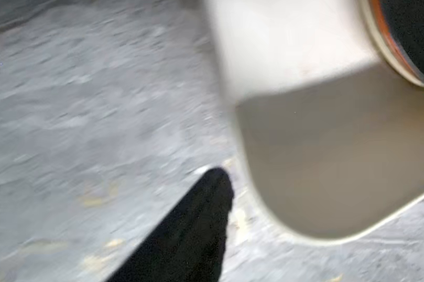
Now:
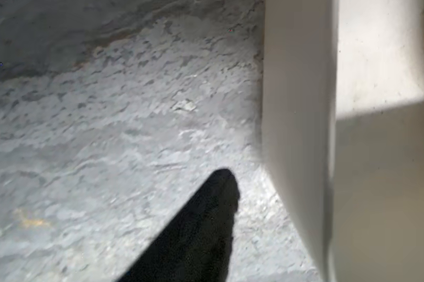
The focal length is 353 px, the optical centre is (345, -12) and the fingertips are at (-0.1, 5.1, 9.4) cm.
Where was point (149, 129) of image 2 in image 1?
[48, 99]
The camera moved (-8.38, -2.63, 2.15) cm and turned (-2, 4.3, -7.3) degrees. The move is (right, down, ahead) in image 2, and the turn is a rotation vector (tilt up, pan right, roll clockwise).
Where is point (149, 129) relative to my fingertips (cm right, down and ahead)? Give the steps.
Match in image 1: (48, 99)
Lens distortion: small
With the camera's turn undone = (48, 99) rotated by (2, -4.3, 7.3) degrees = (-9, 50)
Shift in x = -9 - 149 = -158 px
Pixels from centre = -9 - 345 = -354 px
Depth = (focal length · move right - pixels from centre · move ahead) / shift = (353 · (-8.38) - (-354) · 2.15) / (-158) = (-2958.14 - (-761.1)) / (-158) = -2197.04 / (-158) = 13.9 cm
Right of the camera ≈ -7.7 cm
Down from the camera ≈ 5.2 cm
Offset = (right, down, depth) - fingertips = (-7.7, 5.2, 13.9) - (-0.1, 5.1, 9.4) = (-7.6, 0.1, 4.5) cm
If I closed now, would that point be between the fingertips? no
